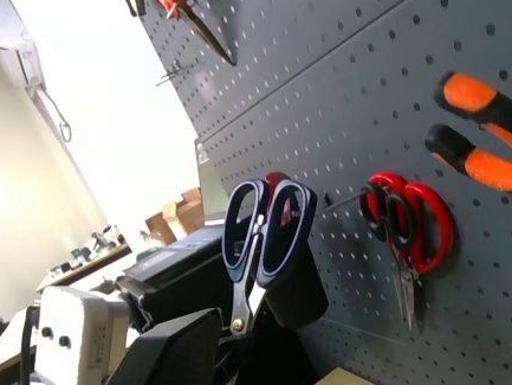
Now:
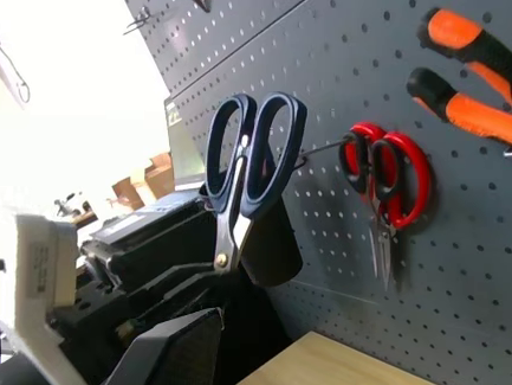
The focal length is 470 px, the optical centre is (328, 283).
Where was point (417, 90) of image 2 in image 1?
[436, 146]
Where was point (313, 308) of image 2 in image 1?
[340, 345]
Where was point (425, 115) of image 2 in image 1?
[444, 167]
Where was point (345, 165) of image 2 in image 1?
[367, 212]
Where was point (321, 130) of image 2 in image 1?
[343, 177]
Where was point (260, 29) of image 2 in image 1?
[283, 81]
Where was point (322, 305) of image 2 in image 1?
[348, 342]
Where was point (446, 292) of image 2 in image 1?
[472, 335]
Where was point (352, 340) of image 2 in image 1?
[380, 378]
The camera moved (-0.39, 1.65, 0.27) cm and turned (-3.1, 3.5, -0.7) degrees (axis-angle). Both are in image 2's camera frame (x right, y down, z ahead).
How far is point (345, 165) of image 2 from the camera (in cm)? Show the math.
In image 1: (367, 212)
Lens distortion: small
Without the rotation = (367, 212) rotated by (3.1, -3.5, 0.7) degrees = (339, 186)
Shift in y = 186 - 165 = 21 px
Pixels from centre = 186 - 283 = -97 px
Depth = (focal length × move down - pixels from centre × move ahead) / shift = (470 × 1.65 - (-97) × 0.27) / 21 = (775.5 - (-26.19)) / 21 = 801.69 / 21 = 38.2 cm
